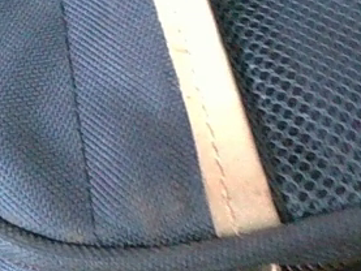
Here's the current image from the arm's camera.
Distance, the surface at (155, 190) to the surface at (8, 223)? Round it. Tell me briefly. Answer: 3 cm or so.
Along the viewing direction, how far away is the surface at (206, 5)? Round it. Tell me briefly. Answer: Maybe 9 cm.
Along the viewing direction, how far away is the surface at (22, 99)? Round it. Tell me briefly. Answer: Around 10 cm.
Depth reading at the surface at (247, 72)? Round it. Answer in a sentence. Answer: That's 9 cm.
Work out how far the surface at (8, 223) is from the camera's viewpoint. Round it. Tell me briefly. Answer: Depth: 9 cm.
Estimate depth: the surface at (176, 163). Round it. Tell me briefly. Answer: Depth: 9 cm.
